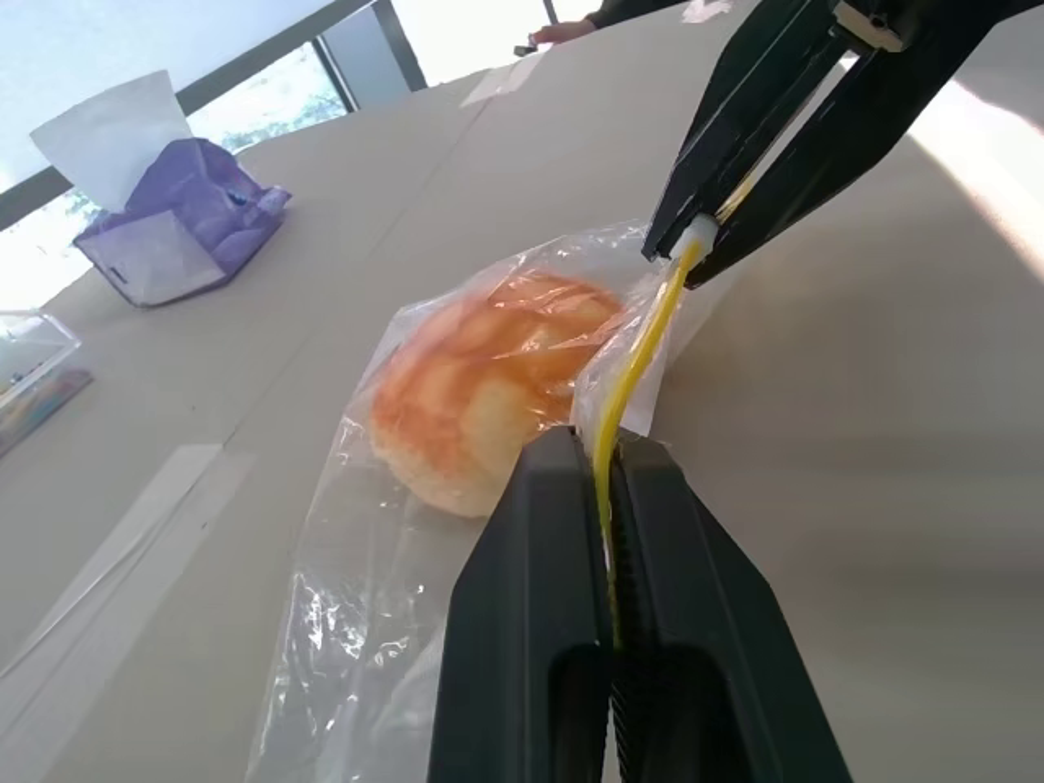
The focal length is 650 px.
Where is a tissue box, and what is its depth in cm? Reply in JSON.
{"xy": [193, 221], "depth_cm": 41.6}
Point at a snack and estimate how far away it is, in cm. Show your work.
Location: (483, 376)
Edges: (401, 481), (570, 279)
Apparent size = sqrt((570 - 401)^2 + (481 - 279)^2) = 263 px
Physical size ≈ 7.8 cm
Distance from the camera = focal length * physical size / apparent size = 650 * 7.8 / 263 = 19.3 cm
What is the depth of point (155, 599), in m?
0.224
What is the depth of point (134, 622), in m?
0.219
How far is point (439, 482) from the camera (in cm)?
18.0
